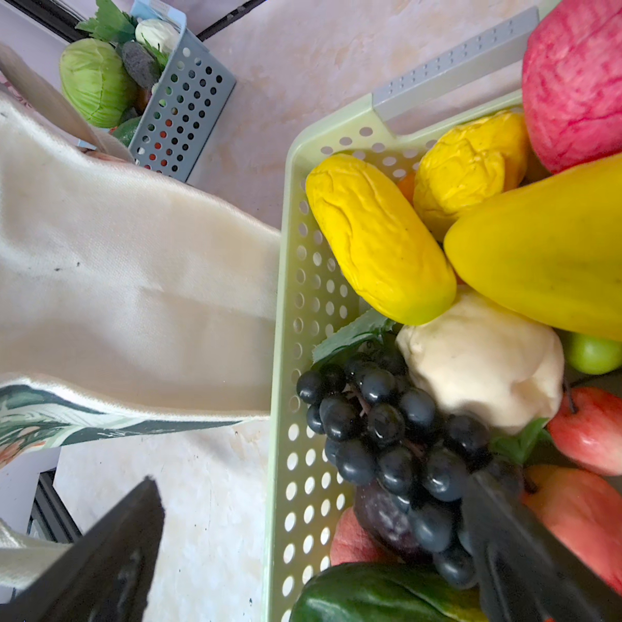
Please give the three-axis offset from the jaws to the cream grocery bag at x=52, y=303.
I'd say 11.2 cm to the left, 1.6 cm up and 7.4 cm forward.
